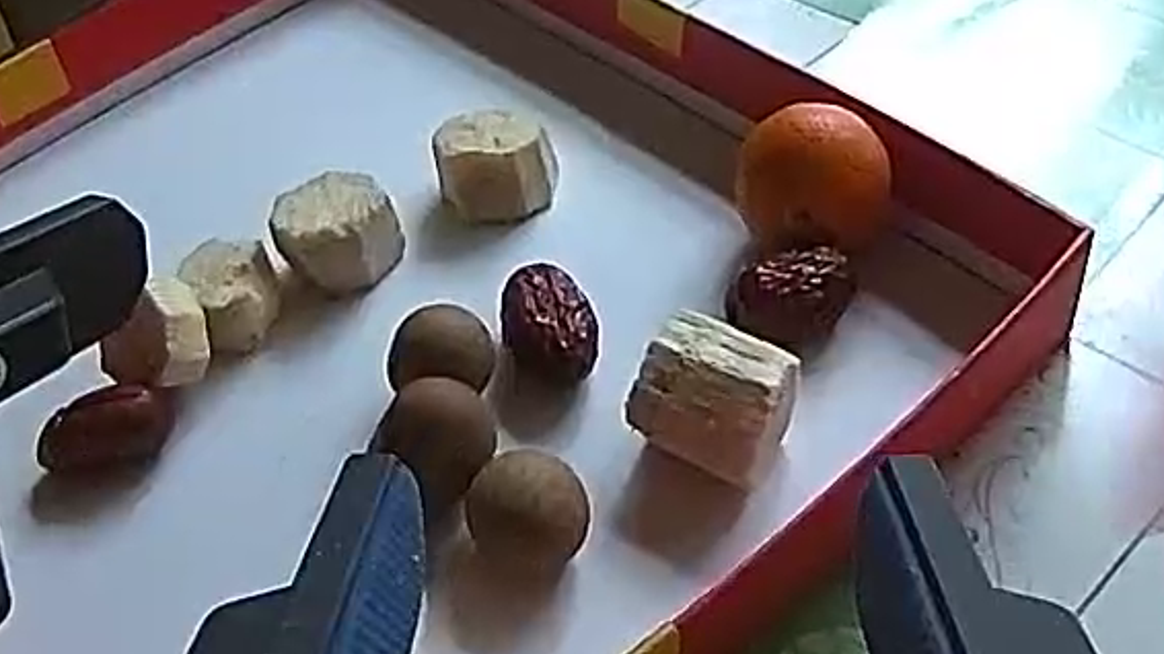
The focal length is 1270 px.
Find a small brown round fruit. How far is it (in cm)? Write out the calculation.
Pixel: (531, 509)
Endpoints: (465, 497), (591, 517)
Size in pixels = sqrt((591 - 465)**2 + (517 - 497)**2) = 128 px
Physical size ~ 2.3 cm
Distance = focal length * physical size / size in pixels = 1270 * 2.3 / 128 = 22.8 cm
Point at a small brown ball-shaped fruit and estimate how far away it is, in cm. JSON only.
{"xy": [441, 342], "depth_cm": 24.7}
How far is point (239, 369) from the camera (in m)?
0.27
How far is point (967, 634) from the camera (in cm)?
8.9
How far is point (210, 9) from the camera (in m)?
0.38
